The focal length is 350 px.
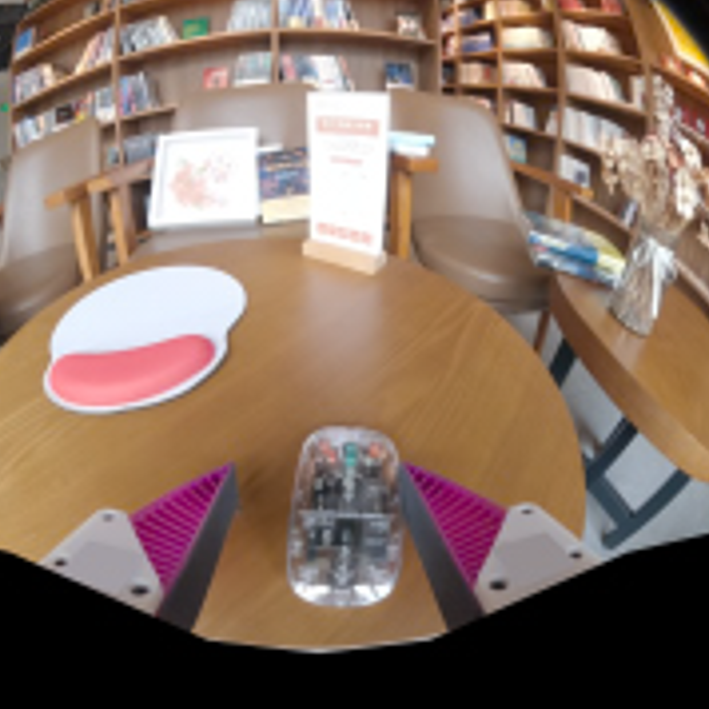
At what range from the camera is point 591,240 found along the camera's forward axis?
0.53m

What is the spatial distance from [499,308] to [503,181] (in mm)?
589

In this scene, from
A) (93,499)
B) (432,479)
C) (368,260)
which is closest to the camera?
(432,479)

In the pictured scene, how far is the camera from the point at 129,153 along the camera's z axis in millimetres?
1399

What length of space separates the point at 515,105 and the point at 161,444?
10.611 feet

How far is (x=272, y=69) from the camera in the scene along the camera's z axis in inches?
51.36

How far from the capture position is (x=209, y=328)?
0.31m

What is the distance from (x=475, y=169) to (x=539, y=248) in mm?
652

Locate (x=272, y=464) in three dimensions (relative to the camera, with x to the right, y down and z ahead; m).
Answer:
(-0.052, 0.072, 0.216)

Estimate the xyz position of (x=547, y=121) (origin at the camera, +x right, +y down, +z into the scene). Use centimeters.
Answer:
(163.2, -181.9, 198.0)

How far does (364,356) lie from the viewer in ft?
1.00

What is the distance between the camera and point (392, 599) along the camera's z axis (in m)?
0.15

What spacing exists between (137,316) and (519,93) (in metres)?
3.30

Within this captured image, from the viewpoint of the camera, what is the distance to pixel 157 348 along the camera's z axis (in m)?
0.26

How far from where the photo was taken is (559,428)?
251 millimetres

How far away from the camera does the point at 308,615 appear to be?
0.468 feet

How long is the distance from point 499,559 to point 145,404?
0.855 ft

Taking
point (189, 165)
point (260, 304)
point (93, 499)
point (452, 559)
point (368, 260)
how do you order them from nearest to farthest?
point (452, 559)
point (93, 499)
point (260, 304)
point (368, 260)
point (189, 165)

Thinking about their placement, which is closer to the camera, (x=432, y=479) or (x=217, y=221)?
(x=432, y=479)

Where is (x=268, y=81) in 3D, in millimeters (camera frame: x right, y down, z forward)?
(-405, -1411, 1351)

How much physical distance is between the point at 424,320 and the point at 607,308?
1.093ft

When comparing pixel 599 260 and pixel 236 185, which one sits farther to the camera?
pixel 236 185
